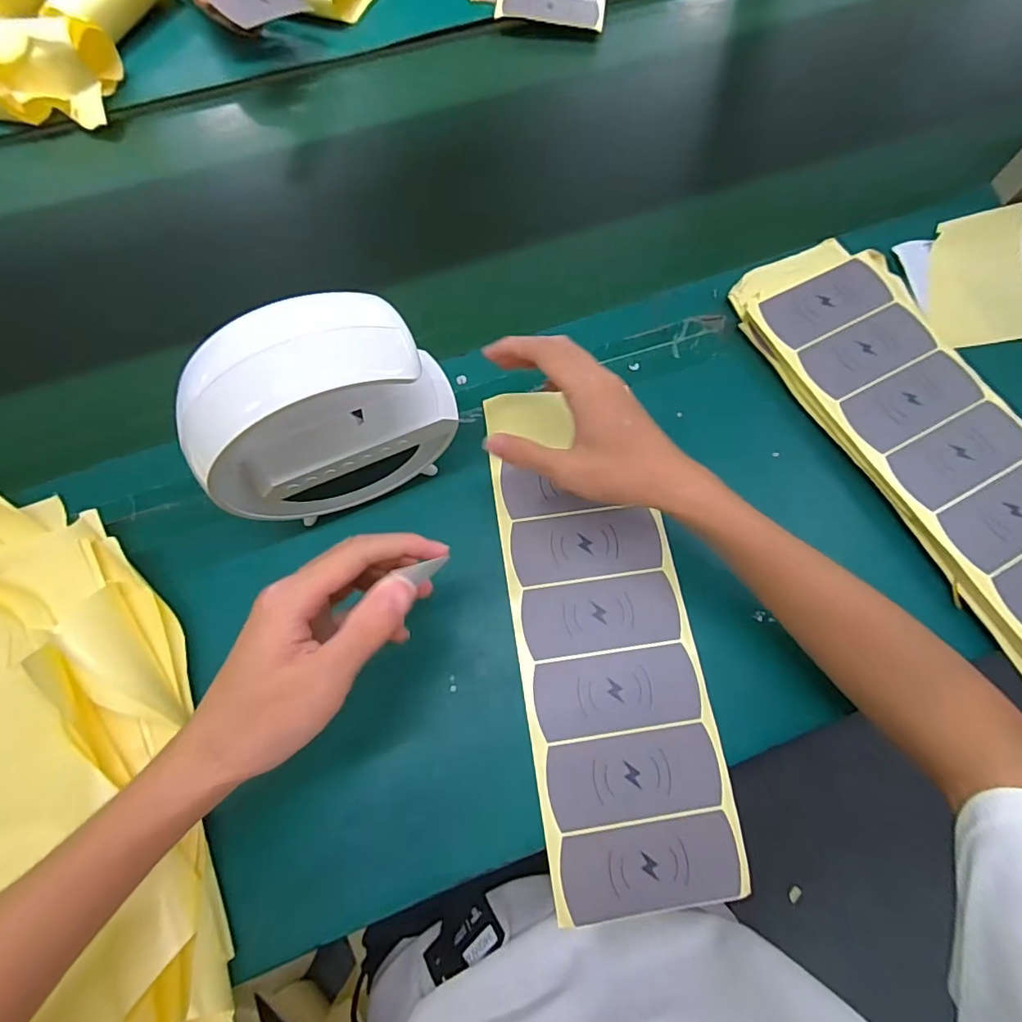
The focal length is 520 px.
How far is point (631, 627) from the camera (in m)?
0.338
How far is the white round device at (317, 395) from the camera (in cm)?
31.6
